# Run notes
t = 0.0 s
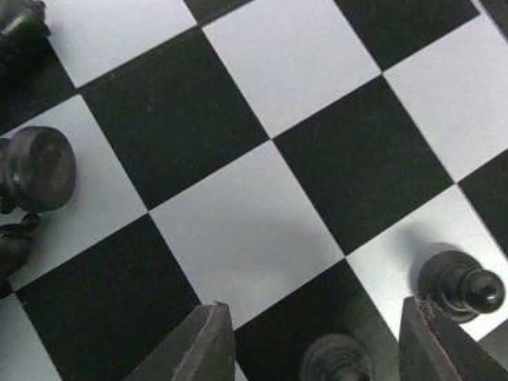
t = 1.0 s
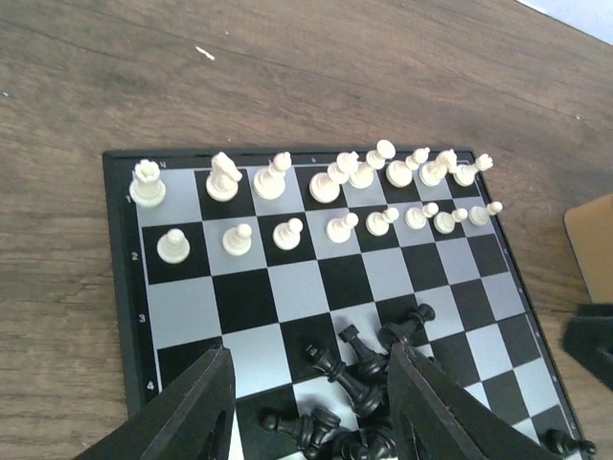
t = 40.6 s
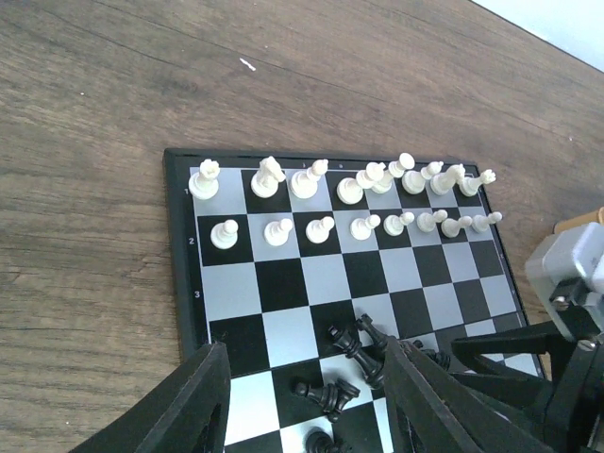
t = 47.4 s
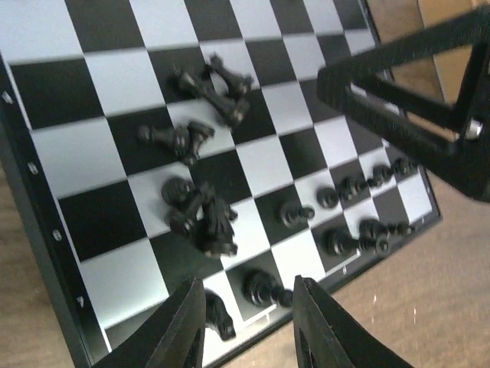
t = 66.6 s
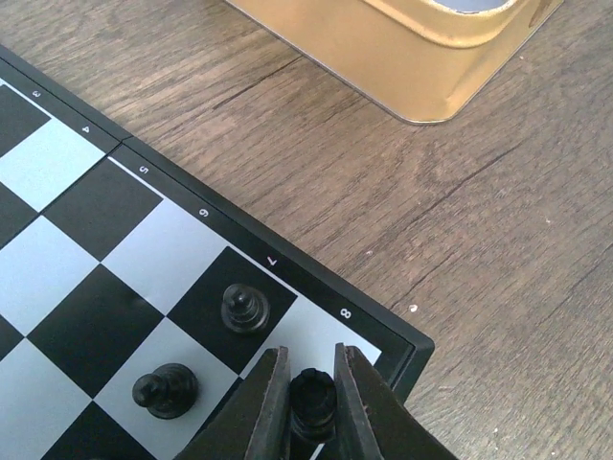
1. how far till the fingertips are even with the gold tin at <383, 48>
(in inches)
It's 4.1 inches.
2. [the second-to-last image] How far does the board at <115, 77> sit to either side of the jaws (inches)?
For the board at <115, 77>: 2.7 inches left.
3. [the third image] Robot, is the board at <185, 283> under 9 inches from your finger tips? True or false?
True
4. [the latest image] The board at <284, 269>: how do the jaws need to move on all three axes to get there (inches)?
0.4 inches left, 0.2 inches up and 1.7 inches forward, gripper frame.
